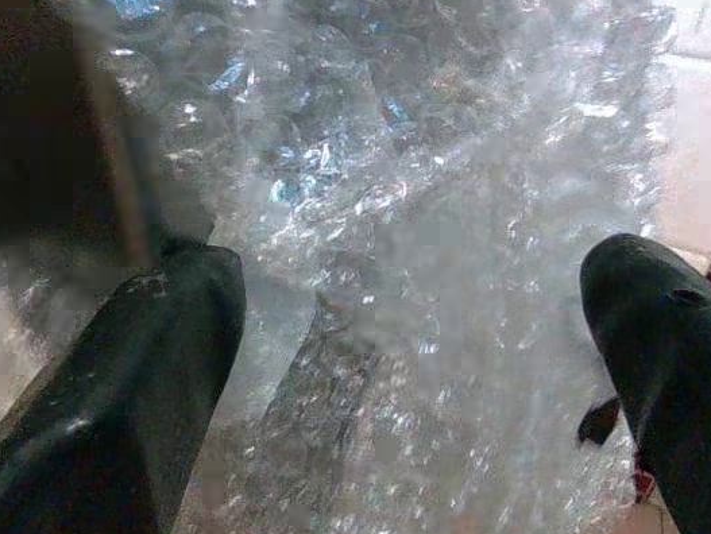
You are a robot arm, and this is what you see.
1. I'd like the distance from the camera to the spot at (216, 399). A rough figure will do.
About 0.10 m
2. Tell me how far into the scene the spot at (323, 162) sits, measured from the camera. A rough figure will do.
About 0.11 m
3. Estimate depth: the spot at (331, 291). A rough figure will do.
About 0.12 m
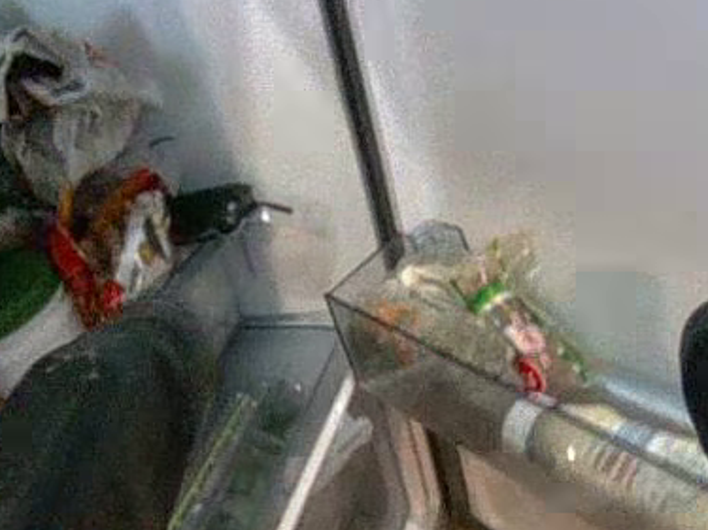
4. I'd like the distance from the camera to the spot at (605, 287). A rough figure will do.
About 0.54 m
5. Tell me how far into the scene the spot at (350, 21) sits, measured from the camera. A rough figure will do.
About 0.55 m
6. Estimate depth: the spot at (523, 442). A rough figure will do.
About 0.47 m
